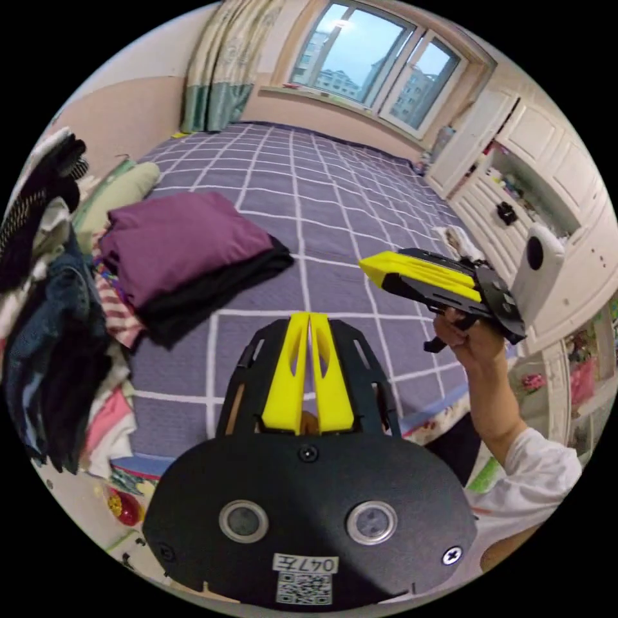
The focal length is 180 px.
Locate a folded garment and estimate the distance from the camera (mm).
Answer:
[213, 290], 329 mm

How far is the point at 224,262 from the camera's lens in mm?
330

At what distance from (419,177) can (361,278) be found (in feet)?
6.181

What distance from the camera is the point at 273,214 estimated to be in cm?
50.6

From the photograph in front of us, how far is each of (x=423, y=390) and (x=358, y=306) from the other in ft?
0.960

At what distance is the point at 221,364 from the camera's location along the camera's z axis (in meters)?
0.298

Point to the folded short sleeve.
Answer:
[183,241]

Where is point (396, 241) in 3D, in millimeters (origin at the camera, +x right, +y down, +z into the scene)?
(361, -298, 675)

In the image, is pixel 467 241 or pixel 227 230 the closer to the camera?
pixel 227 230

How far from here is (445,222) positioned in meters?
1.056

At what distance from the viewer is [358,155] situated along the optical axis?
1172mm

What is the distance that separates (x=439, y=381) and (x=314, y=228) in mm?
604

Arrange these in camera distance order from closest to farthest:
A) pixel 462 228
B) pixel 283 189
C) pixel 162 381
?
pixel 162 381, pixel 283 189, pixel 462 228

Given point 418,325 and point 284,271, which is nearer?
point 284,271

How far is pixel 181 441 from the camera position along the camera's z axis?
0.214 metres

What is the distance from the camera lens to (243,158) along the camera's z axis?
2.166 feet

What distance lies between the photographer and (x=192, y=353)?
28.8 centimetres

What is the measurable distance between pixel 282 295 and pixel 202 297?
17.0 centimetres

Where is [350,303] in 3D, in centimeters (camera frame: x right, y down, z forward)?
(10.0, -2.4, 44.7)

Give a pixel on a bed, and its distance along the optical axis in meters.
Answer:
(335, 213), 0.610 meters
